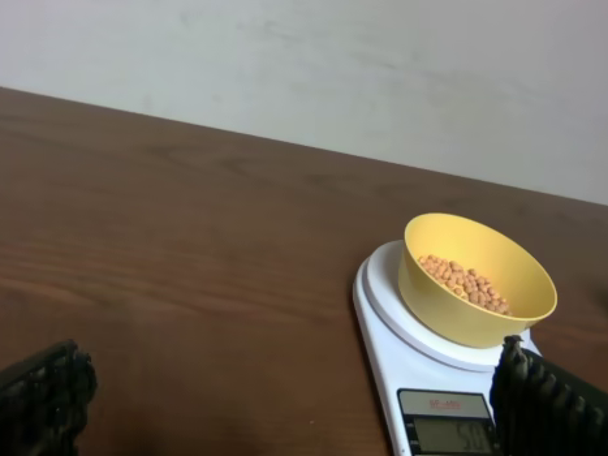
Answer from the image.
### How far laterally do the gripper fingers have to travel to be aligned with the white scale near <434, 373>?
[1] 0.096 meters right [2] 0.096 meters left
[1] 0.096 meters right

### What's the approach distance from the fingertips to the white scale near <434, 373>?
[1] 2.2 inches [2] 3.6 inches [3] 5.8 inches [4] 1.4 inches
[3] 5.8 inches

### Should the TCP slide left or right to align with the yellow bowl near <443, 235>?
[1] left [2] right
[2] right

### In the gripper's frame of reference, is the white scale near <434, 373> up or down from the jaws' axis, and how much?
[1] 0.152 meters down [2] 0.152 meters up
[1] 0.152 meters down

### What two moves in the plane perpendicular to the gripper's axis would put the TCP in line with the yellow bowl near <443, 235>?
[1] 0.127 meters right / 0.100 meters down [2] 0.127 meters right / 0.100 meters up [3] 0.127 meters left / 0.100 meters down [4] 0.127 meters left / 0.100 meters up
[1] 0.127 meters right / 0.100 meters down

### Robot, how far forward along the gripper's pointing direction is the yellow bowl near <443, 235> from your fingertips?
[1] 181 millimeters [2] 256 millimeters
[2] 256 millimeters

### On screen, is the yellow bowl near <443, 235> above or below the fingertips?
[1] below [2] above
[2] above

